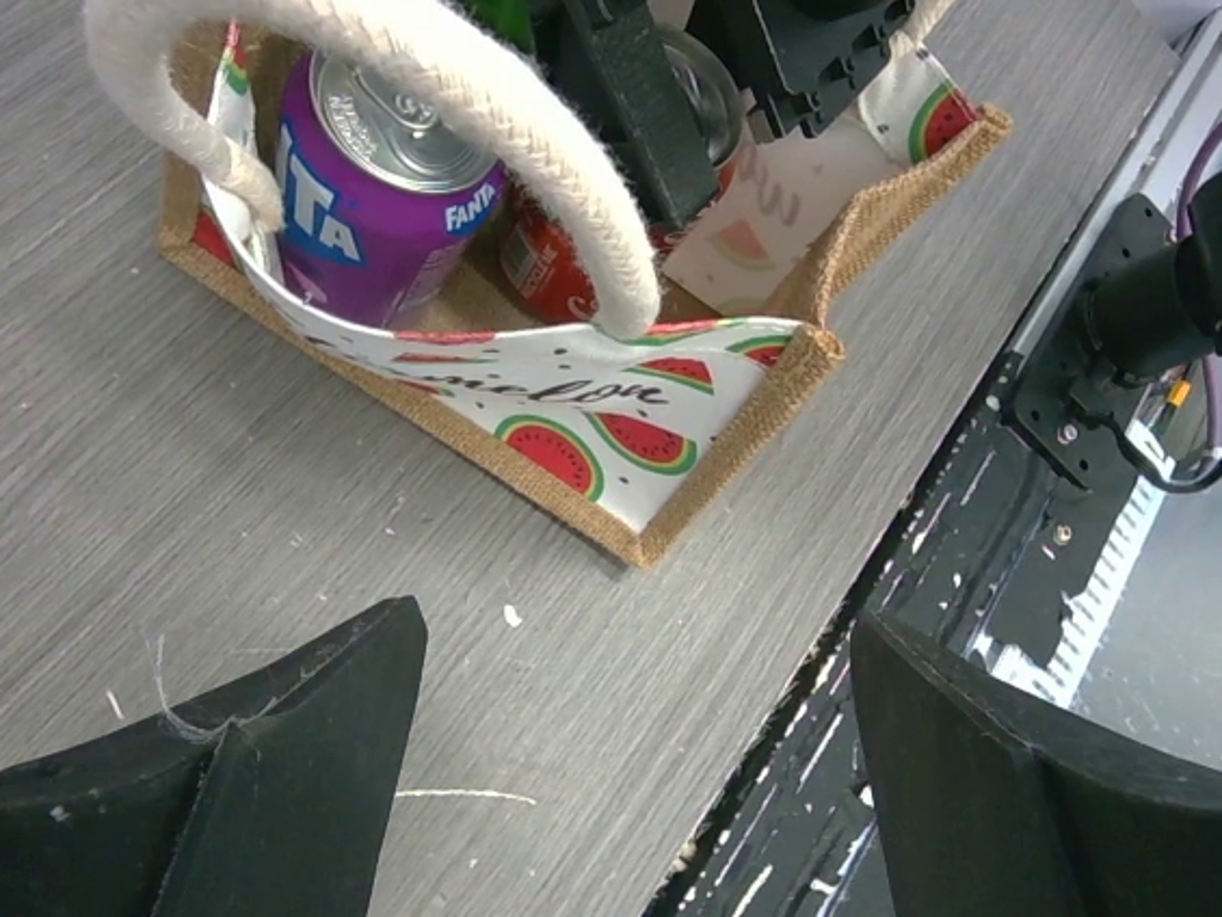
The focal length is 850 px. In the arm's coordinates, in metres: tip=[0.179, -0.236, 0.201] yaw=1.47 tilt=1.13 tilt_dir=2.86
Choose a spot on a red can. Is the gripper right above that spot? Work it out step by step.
Red can: pixel (528, 245)
Spot straight below the gripper: (460, 668)
Error right in the picture ≈ 0.011 m
Error up in the picture ≈ 0.160 m
Picture right, in the arm's axes = (cos(yaw), sin(yaw)) = (cos(1.47), sin(1.47)) = (0.101, 0.995)
Picture up, in the arm's axes = (-sin(yaw), cos(yaw)) = (-0.995, 0.101)
Move = error right × picture right + error up × picture up = 0.011 × (0.101, 0.995) + 0.160 × (-0.995, 0.101) = (-0.158, 0.027) m
Target = tip + move = (0.179, -0.236) + (-0.158, 0.027) = (0.021, -0.209) m
Length of the move = √((-0.158)² + 0.027²) = 0.160 m
Lined up (within 0.02 m)? 0.160 ≥ 0.02, so no
